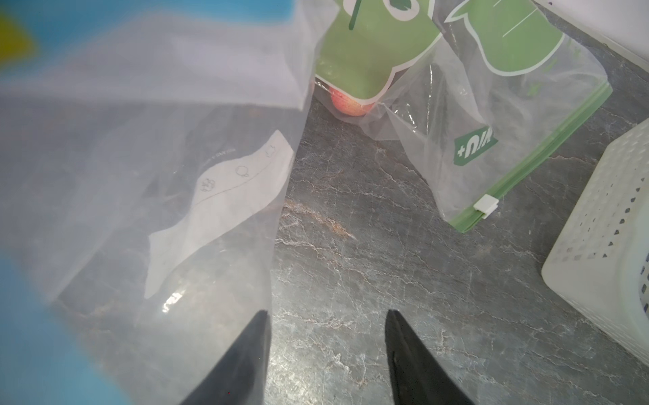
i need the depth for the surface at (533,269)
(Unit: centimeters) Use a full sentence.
Along the camera's viewing axis, the surface at (533,269) is 25.2 cm out.
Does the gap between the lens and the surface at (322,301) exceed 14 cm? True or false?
true
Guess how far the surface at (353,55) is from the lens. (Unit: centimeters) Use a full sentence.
In camera coordinates, the surface at (353,55) has a depth of 21.1 cm.
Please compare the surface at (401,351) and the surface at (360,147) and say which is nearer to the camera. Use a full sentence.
Measured from the camera, the closer of the surface at (401,351) and the surface at (360,147) is the surface at (401,351).
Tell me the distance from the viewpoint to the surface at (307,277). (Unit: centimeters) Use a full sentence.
Seen from the camera, the surface at (307,277) lies at a depth of 24.5 cm.
